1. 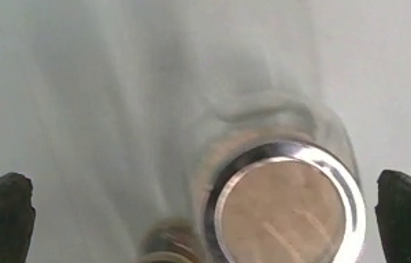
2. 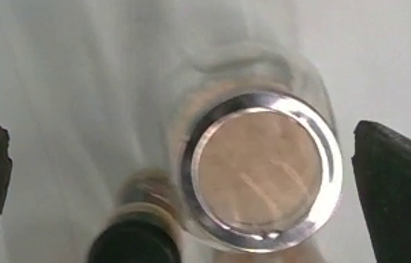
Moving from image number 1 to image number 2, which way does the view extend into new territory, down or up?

down

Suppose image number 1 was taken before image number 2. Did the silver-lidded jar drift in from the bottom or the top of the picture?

the bottom

